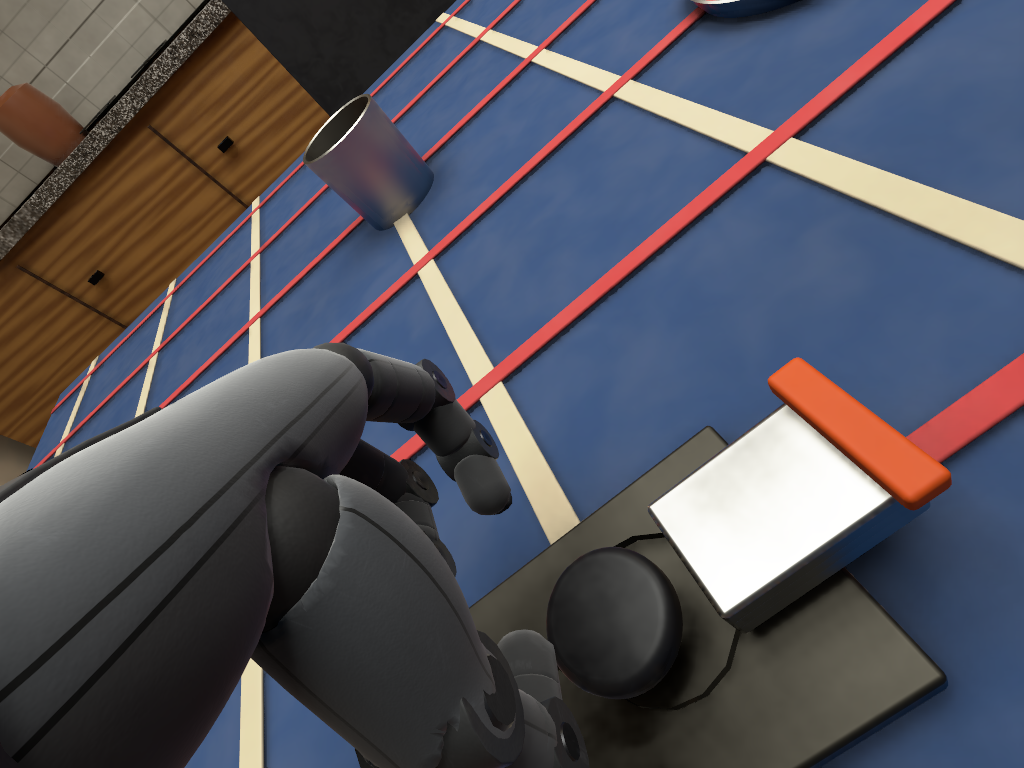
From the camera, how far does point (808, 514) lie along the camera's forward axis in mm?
145

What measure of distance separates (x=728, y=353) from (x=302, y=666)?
0.665 feet

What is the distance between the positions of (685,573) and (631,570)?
0.032 m

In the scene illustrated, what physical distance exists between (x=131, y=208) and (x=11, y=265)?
522 mm

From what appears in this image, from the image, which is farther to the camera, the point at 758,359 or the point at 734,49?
the point at 734,49

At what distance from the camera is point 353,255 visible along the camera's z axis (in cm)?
51.9

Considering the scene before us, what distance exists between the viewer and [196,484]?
2.72 inches

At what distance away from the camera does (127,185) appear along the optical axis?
220.1 cm

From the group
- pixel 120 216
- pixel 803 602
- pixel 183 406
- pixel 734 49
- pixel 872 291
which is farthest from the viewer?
pixel 120 216

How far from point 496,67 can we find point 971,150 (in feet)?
1.502

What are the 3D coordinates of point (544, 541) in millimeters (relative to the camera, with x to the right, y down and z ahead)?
(14, 67, 236)

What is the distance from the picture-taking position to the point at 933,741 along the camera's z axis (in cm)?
14.0

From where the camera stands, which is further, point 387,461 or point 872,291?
point 872,291

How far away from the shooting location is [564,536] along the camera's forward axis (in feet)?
0.724

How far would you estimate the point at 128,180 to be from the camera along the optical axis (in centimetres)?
219.2

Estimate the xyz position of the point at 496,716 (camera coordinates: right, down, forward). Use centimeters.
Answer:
(-0.3, 5.7, 9.5)

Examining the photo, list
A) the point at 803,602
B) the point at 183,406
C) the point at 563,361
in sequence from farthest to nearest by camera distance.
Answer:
the point at 563,361, the point at 803,602, the point at 183,406

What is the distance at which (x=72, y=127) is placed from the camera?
2.082m

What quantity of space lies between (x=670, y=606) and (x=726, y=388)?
102 mm

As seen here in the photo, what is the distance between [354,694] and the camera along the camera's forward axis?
3.23 inches

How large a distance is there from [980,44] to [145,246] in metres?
2.781

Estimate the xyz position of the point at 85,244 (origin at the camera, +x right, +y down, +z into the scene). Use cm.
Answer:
(-174.8, -57.2, 227.1)
